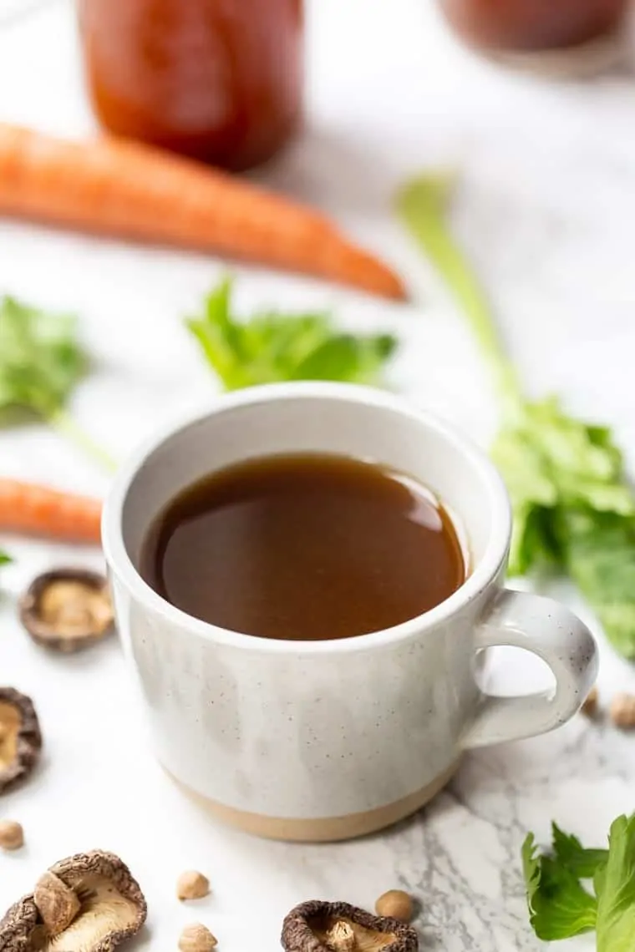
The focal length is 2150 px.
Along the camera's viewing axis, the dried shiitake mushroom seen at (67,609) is 0.556 metres out.
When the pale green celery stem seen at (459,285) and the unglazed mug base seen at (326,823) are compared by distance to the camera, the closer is the unglazed mug base.
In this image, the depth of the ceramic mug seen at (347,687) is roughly 0.464 metres.
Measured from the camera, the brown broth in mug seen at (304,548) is 0.510 metres away.
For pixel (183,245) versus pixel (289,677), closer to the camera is pixel (289,677).
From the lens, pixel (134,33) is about 0.690 metres away.
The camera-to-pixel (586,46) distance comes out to 0.786 metres.
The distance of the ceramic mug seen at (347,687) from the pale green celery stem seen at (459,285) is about 0.244 metres.
